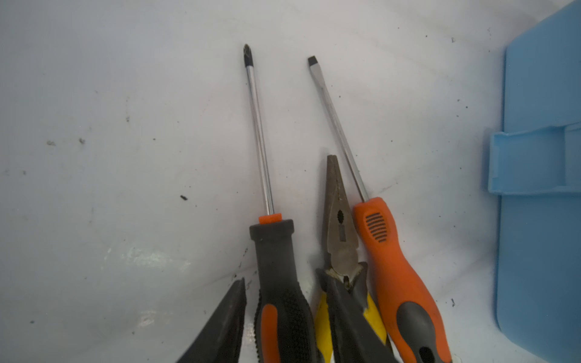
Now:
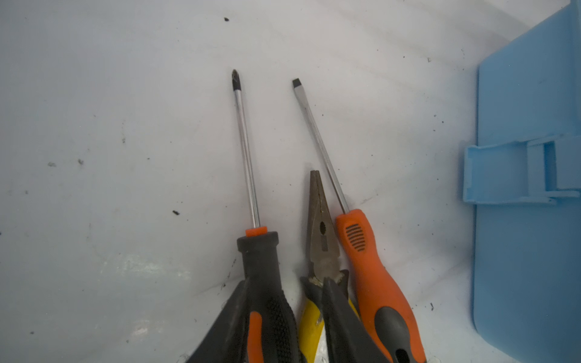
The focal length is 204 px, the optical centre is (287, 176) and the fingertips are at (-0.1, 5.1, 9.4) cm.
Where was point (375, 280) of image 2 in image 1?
[397, 273]
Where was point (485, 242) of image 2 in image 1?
[511, 236]
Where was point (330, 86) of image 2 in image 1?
[348, 65]
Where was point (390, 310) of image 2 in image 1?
[414, 306]
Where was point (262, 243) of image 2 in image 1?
[276, 231]
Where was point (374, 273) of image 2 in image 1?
[396, 265]
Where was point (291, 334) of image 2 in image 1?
[309, 329]
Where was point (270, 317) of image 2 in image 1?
[287, 310]
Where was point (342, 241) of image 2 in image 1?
[361, 232]
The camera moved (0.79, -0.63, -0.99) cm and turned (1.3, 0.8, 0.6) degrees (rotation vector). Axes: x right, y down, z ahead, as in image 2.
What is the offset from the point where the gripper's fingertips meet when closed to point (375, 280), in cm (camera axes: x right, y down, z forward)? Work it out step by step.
Match in image 1: (397, 273)
Lens distortion: small
With the camera's turn undone = (397, 273) rotated by (-1.3, -0.8, -0.6) degrees = (396, 277)
Shift in x = 396 - 375 = 21 px
Pixels from centre = 396 - 287 = 109 px
Depth = (focal length * move right - pixels from centre * move ahead) / shift = (204 * 0.79 - 109 * (-0.99)) / 21 = (161.16 - (-107.91)) / 21 = 269.07 / 21 = 12.8 cm
Right of the camera ≈ 5.5 cm
Down from the camera ≈ 6.1 cm
Offset = (right, down, depth) - fingertips = (5.5, 6.1, 12.8) - (-0.1, 5.1, 9.4) = (5.6, 1.0, 3.4) cm
Between the fingers? no
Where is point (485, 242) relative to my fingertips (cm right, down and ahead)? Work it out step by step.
Match in image 1: (511, 236)
Lens distortion: small
With the camera's turn undone = (511, 236) rotated by (-1.3, -0.8, -0.6) degrees = (507, 238)
Shift in x = 507 - 485 = 22 px
Pixels from centre = 507 - 287 = 220 px
Depth = (focal length * move right - pixels from centre * move ahead) / shift = (204 * 0.79 - 220 * (-0.99)) / 22 = (161.16 - (-217.8)) / 22 = 378.96 / 22 = 17.2 cm
Right of the camera ≈ 16.8 cm
Down from the camera ≈ 5.2 cm
Offset = (right, down, depth) - fingertips = (16.8, 5.2, 17.2) - (-0.1, 5.1, 9.4) = (16.9, 0.1, 7.8) cm
Between the fingers? no
